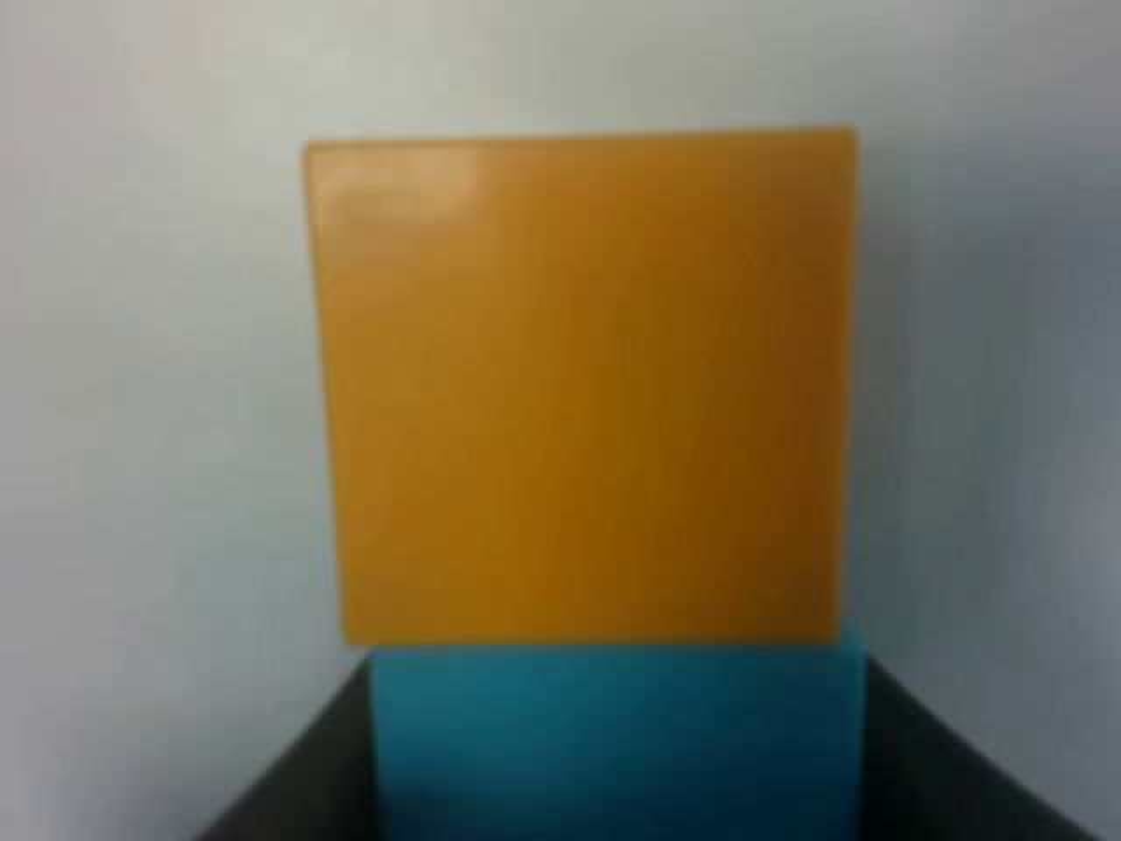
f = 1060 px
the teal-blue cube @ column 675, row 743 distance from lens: 10.2 cm
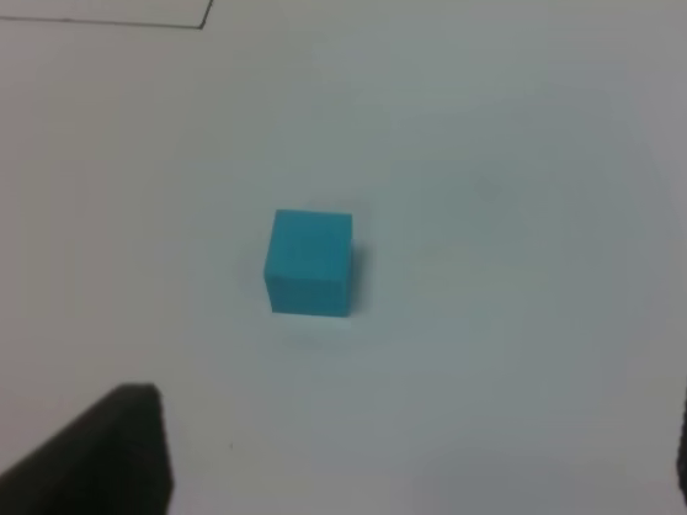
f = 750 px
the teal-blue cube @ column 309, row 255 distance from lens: 37.6 cm
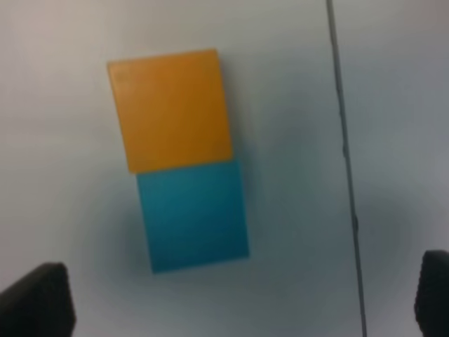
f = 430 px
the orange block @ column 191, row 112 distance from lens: 17.5 cm
